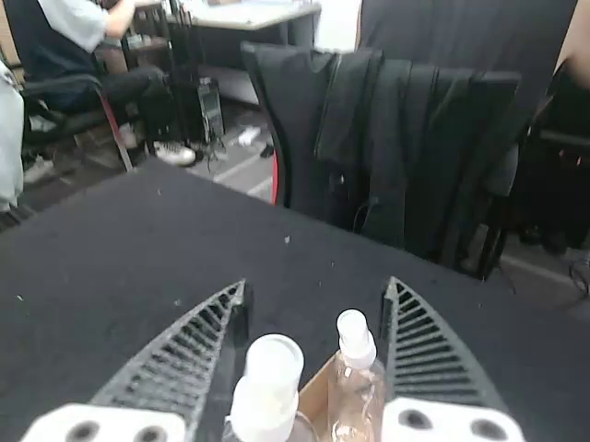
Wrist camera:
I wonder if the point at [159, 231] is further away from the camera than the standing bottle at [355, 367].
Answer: Yes
